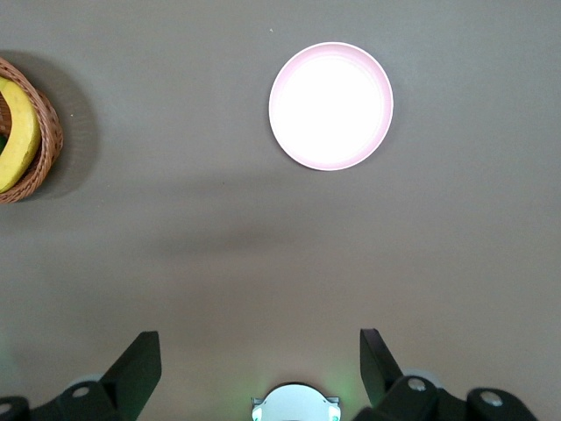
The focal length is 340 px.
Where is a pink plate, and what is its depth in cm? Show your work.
Pixel: (331, 98)
Edge pixels: (330, 42), (330, 169)
Span in the image = 169 - 42 = 127 px
Actual span ~ 19.7 cm
Depth = focal length * actual span / span in the image = 340 * 19.7 / 127 = 52.7 cm
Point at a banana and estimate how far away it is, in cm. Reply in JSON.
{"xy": [22, 145], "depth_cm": 54.6}
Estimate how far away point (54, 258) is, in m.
0.661
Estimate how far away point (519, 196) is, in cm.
57.6
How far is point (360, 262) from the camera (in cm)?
62.4
